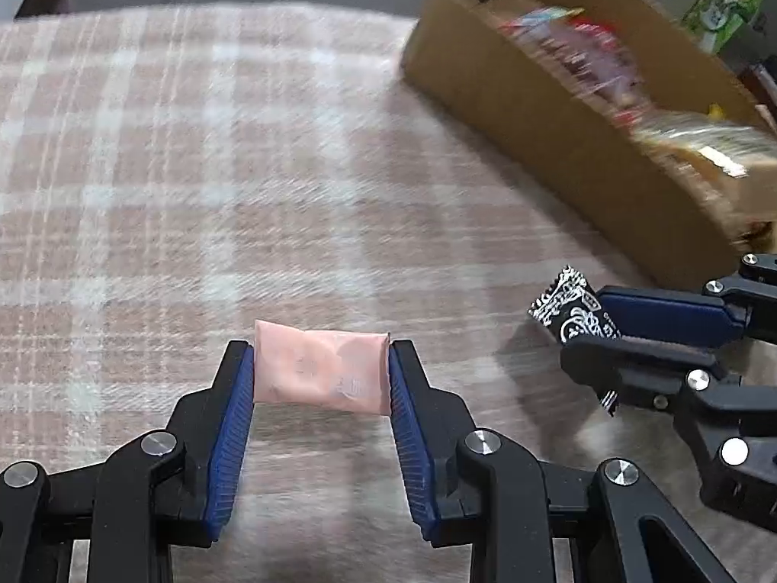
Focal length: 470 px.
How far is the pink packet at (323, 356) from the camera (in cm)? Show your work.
True span: about 2.0 cm
Endpoints: (319, 405), (326, 330)
Span in the image = sqrt((326 - 319)^2 + (405 - 330)^2) = 75 px
Depth = focal length * true span / span in the image = 470 * 2.0 / 75 = 12.5 cm
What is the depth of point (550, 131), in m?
0.206
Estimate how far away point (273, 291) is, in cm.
16.9
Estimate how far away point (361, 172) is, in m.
0.200
